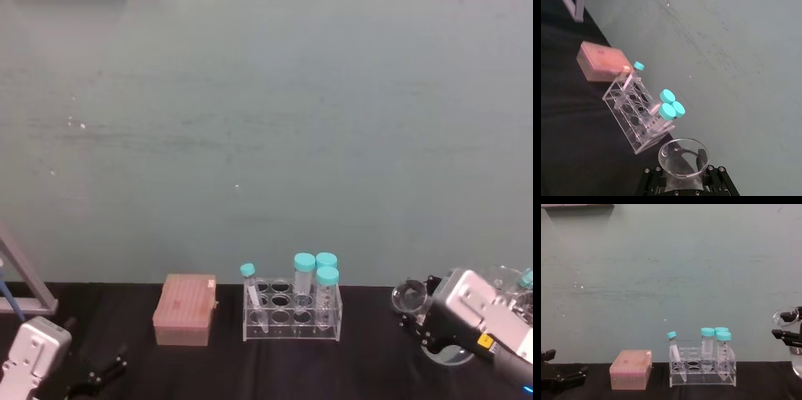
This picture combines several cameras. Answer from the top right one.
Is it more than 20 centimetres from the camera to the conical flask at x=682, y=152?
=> nope
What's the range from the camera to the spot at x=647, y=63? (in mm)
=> 847
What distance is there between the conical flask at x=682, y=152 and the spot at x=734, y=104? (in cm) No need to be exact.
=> 53
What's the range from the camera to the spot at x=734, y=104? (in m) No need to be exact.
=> 0.63
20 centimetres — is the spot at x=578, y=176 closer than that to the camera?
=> nope
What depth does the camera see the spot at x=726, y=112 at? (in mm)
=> 646
